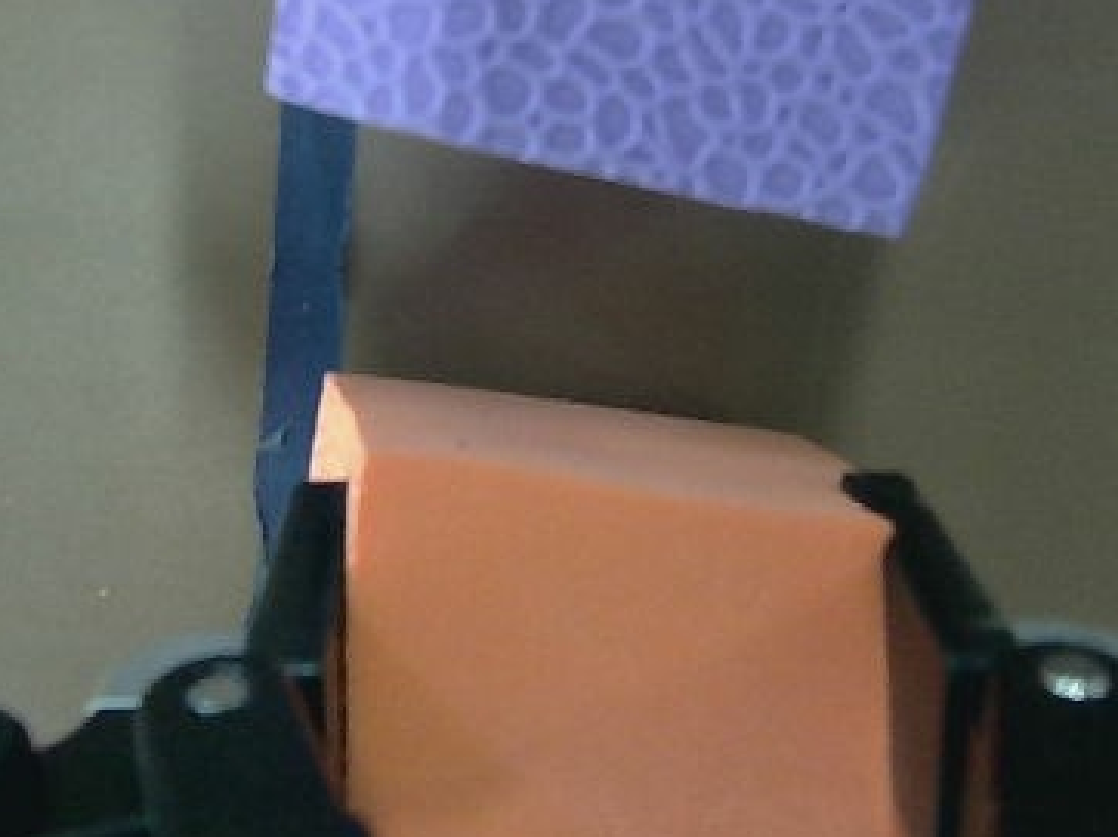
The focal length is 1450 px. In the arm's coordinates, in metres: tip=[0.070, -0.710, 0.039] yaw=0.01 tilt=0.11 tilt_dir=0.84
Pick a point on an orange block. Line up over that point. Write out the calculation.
Orange block: pixel (622, 708)
Where the gripper would land: (605, 559)
Gap right in the image ≈ -0.001 m
Gap up in the image ≈ -0.004 m
Image right, in the arm's axes = (cos(yaw), sin(yaw)) = (cos(0.01), sin(0.01)) = (1.000, 0.010)
Image up, in the arm's axes = (-sin(yaw), cos(yaw)) = (-0.010, 1.000)
Move = gap right × image right + gap up × image up = -0.001 × (1.000, 0.010) + (-0.004) × (-0.010, 1.000) = (-0.001, -0.004) m
Goal = tip + move = (0.070, -0.710) + (-0.001, -0.004) = (0.069, -0.714) m
Distance to move = √((-0.001)² + (-0.004)²) = 0.004 m
Lined up before the move (within 0.02 m)? 0.004 < 0.02, so yes
